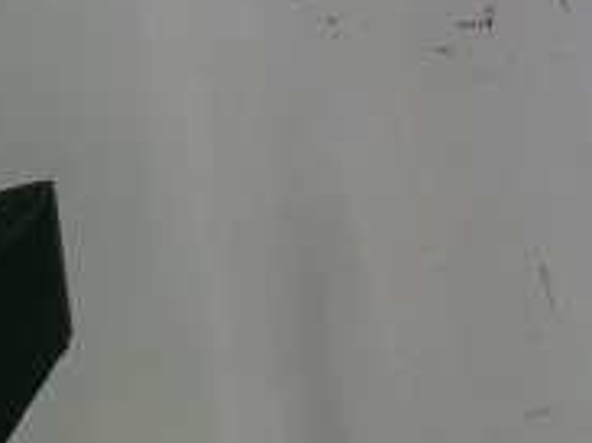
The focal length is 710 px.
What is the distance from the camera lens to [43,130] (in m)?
0.239

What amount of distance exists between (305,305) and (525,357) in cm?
7.3

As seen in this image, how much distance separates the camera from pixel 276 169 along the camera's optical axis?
9.35 inches

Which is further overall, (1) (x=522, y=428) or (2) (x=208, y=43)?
(2) (x=208, y=43)

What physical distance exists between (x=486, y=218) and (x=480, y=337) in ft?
0.130

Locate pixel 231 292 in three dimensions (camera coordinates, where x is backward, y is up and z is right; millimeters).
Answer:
(-230, -22, -20)

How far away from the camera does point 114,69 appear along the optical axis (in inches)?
9.57

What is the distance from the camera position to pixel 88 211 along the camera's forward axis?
234 millimetres

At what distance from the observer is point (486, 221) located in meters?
0.235

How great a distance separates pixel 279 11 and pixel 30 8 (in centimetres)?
8.8

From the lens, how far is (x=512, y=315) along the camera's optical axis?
230 millimetres

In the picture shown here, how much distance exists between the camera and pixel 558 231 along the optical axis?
0.235 m

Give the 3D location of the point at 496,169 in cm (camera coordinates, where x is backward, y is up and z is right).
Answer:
(-23.9, 1.8, 6.9)

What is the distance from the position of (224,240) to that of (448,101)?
91mm

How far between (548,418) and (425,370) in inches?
1.64

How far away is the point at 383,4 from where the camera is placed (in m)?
0.250

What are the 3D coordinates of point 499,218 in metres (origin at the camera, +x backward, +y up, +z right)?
(-0.236, 0.001, 0.069)

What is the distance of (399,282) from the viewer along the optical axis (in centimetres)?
23.1

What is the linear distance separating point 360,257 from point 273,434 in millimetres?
62
